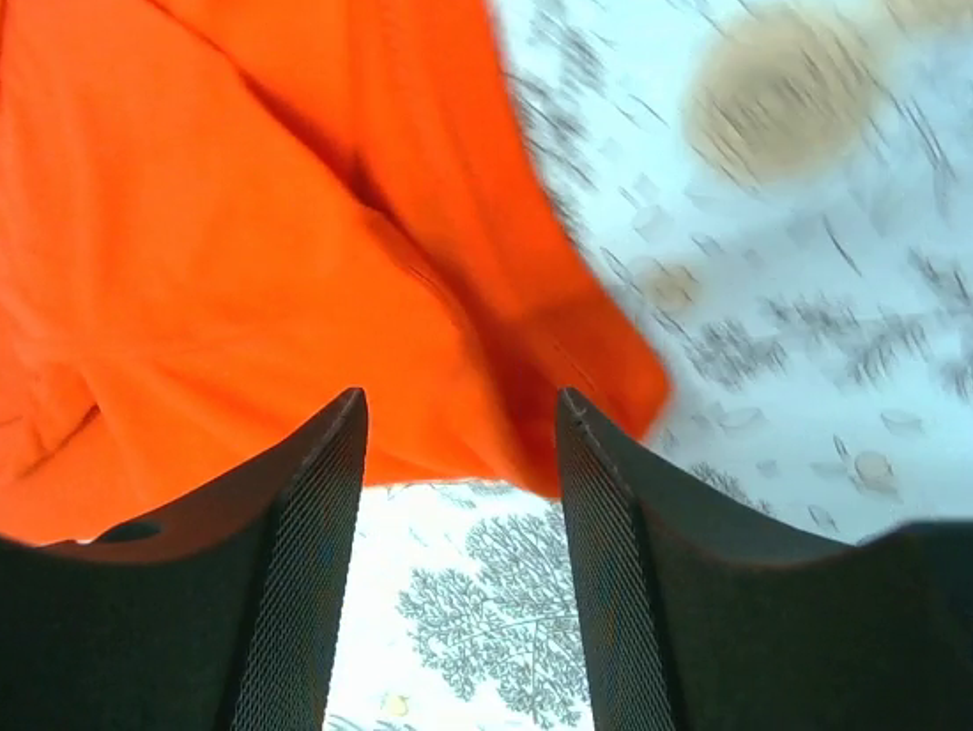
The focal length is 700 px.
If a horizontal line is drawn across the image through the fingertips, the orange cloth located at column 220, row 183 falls above it.
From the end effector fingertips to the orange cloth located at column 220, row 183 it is 133 mm.
